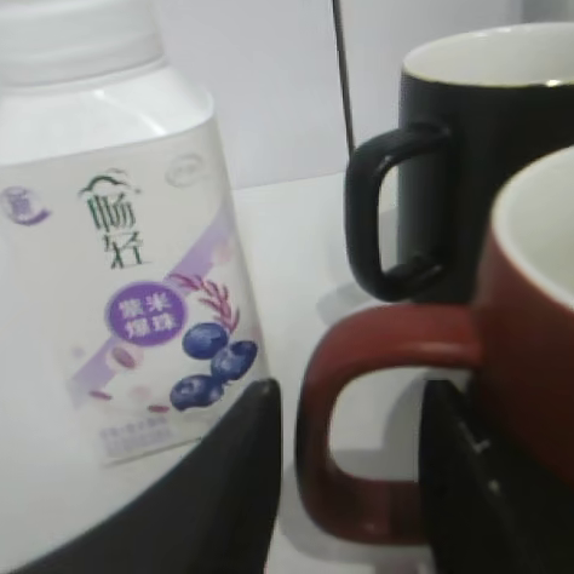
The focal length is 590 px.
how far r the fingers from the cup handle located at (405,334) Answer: 0.033 m
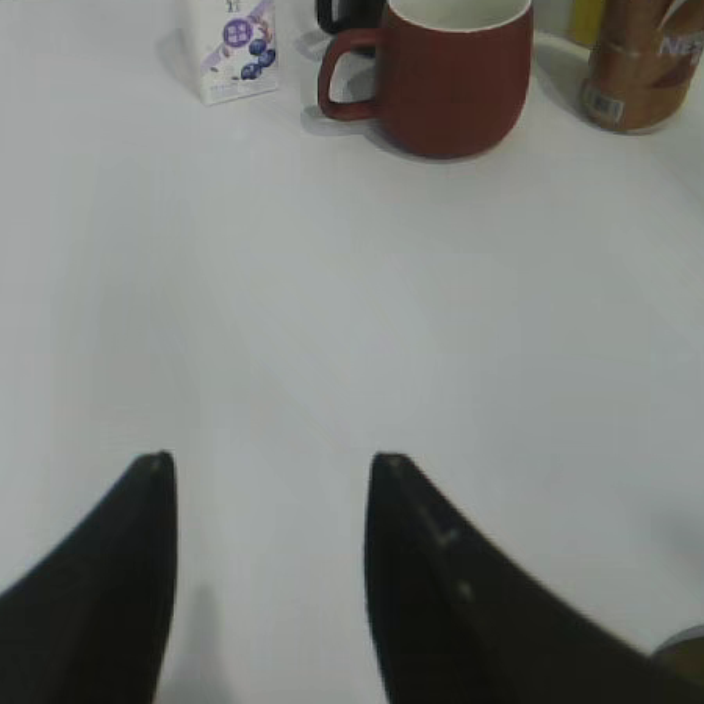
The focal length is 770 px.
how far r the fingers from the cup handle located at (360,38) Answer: 0.372 m
